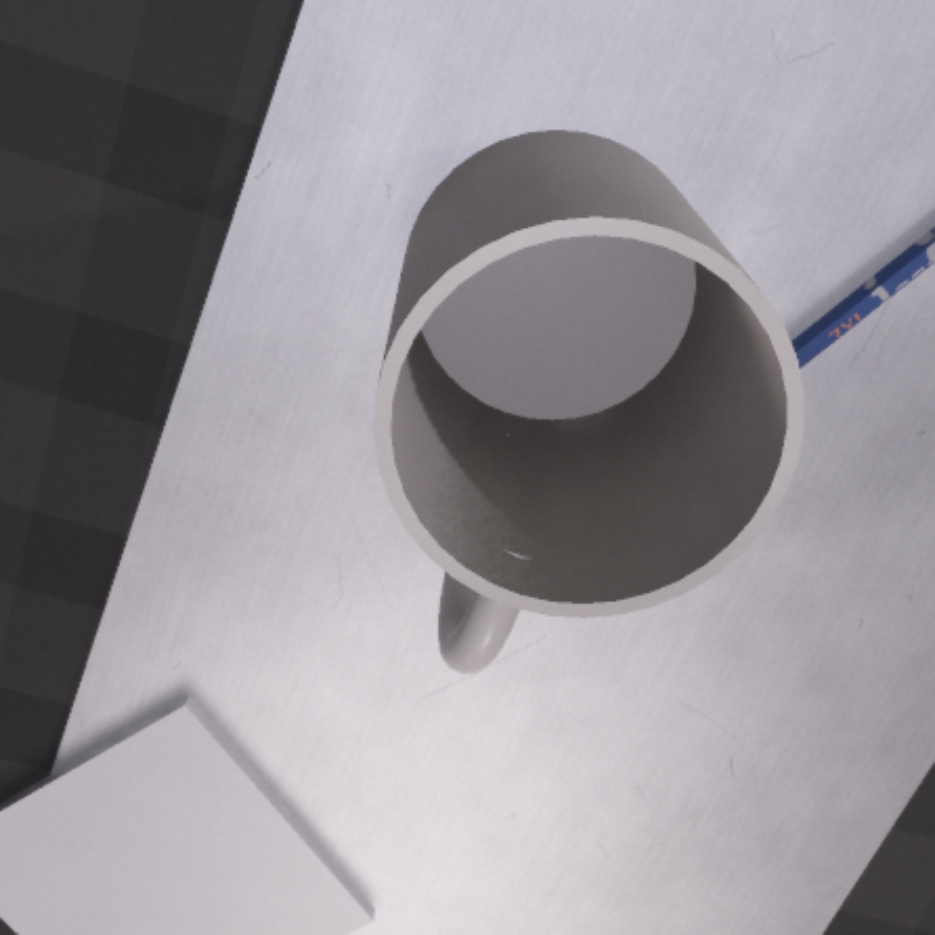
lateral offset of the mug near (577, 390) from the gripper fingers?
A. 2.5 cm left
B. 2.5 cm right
B
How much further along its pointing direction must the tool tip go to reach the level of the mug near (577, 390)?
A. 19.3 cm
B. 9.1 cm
A
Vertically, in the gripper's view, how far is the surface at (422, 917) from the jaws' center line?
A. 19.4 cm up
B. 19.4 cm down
B
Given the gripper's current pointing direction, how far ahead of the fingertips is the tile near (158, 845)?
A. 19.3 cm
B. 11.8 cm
A
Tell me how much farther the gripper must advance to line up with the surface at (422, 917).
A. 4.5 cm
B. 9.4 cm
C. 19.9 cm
C
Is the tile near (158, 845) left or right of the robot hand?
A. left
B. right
A
